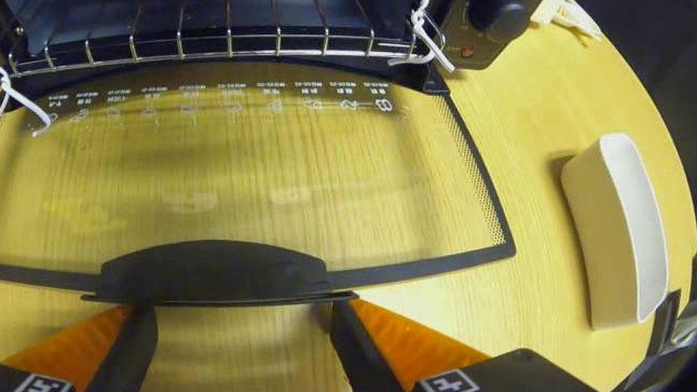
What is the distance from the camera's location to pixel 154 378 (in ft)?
0.42

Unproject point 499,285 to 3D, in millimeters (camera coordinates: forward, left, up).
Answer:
(184, -90, -58)

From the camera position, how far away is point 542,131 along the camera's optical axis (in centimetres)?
24.5

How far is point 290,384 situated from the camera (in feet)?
0.47

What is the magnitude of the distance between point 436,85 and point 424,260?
13.2cm

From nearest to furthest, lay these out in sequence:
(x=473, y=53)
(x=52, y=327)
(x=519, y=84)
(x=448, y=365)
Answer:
(x=448, y=365)
(x=52, y=327)
(x=473, y=53)
(x=519, y=84)

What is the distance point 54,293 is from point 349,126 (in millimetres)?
194

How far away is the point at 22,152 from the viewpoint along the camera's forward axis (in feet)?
0.47

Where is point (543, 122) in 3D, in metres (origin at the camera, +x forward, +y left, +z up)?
(0.250, -0.163, 0.060)

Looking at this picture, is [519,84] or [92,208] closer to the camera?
[92,208]

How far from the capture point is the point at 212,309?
149mm

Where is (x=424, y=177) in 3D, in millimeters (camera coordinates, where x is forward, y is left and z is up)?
(200, -44, 11)

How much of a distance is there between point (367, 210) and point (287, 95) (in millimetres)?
91

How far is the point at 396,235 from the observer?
0.18 metres

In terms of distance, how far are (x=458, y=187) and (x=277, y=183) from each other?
10.5 cm

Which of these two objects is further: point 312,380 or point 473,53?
point 473,53

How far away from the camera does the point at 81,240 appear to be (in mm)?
140

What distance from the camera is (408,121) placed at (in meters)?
0.21

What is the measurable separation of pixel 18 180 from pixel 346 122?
0.20 m

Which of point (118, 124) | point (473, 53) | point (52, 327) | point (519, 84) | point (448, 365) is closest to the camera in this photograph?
point (448, 365)

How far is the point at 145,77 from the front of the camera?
185 millimetres

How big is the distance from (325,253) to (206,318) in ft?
0.22

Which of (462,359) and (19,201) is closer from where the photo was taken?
(462,359)
